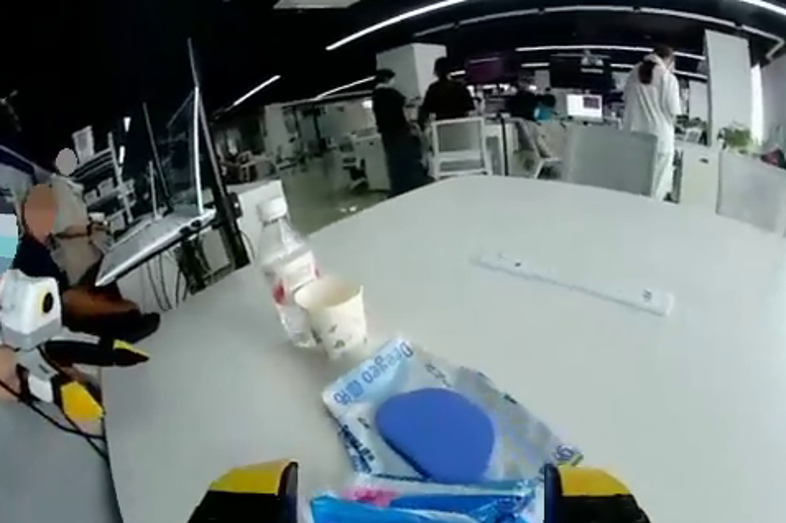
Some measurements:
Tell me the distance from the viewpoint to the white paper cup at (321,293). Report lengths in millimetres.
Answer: roughly 364 mm
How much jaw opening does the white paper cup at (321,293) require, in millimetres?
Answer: roughly 56 mm
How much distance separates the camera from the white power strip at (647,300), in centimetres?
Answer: roughly 37.7 cm
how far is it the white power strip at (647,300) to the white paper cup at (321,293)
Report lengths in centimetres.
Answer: roughly 40.3 cm
